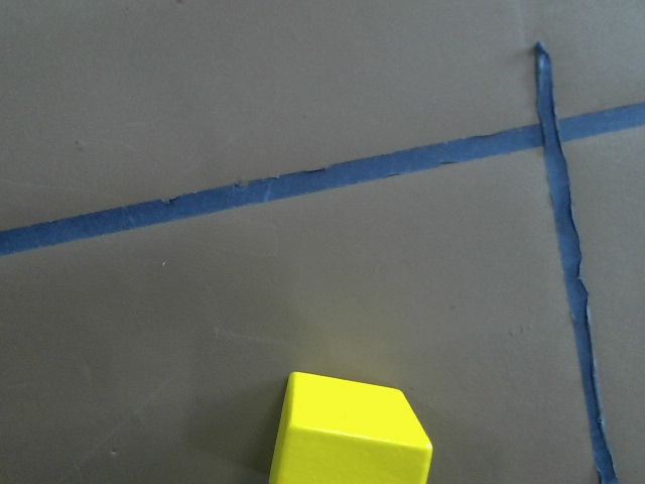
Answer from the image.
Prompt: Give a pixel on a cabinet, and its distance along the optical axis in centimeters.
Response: I don't see the cabinet anywhere in the frame.

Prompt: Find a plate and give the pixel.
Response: The camera can't see the plate from here.

